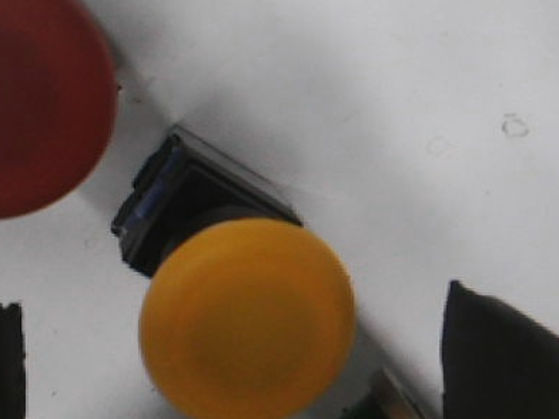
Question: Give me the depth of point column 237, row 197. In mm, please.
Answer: 154 millimeters

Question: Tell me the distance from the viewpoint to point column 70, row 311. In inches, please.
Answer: 7.5 inches

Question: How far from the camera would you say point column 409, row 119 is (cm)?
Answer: 19.8 centimeters

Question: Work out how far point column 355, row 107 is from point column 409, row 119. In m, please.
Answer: 0.017 meters

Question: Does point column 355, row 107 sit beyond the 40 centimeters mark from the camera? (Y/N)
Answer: N

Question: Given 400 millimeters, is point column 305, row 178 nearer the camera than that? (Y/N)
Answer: Y

